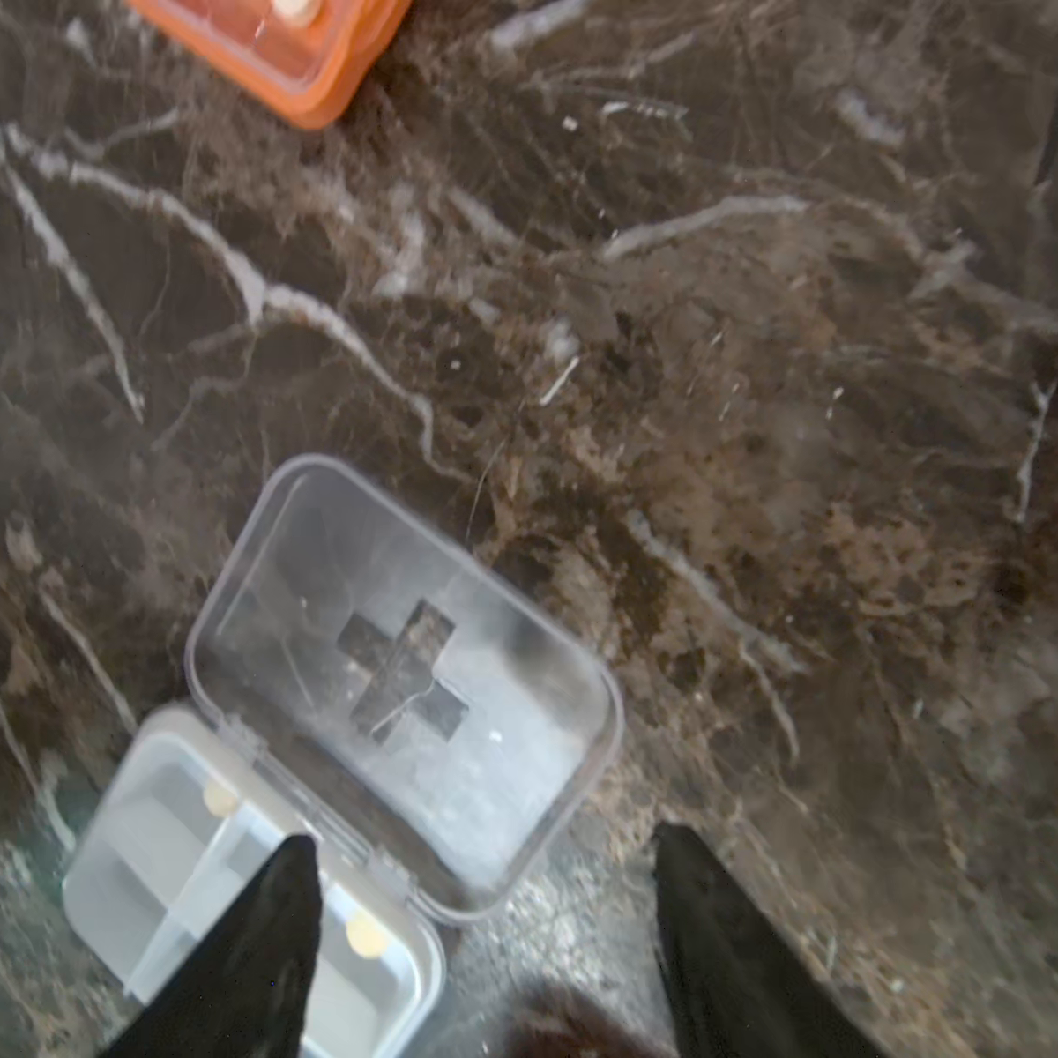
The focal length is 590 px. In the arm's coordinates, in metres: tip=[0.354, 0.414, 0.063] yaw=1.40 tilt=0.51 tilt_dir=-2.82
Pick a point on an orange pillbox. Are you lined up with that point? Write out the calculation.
Orange pillbox: at (298, 49)
Where the gripper would land: (540, 750)
Error right in the picture: about -0.054 m
Error up in the picture: about 0.149 m
Picture right, in the arm's axes = (cos(yaw), sin(yaw)) = (cos(1.40), sin(1.40)) = (0.170, 0.985)
Picture up, in the arm's axes = (-sin(yaw), cos(yaw)) = (-0.985, 0.170)
Move = error right * picture right + error up * picture up = -0.054 * (0.170, 0.985) + 0.149 * (-0.985, 0.170) = (-0.156, -0.028) m
Target = tip + move = (0.354, 0.414) + (-0.156, -0.028) = (0.198, 0.386) m
Length of the move = sqrt((-0.156)^2 + (-0.028)^2) = 0.158 m
Lined up (within 0.02 m)? 0.158 >= 0.02, so no
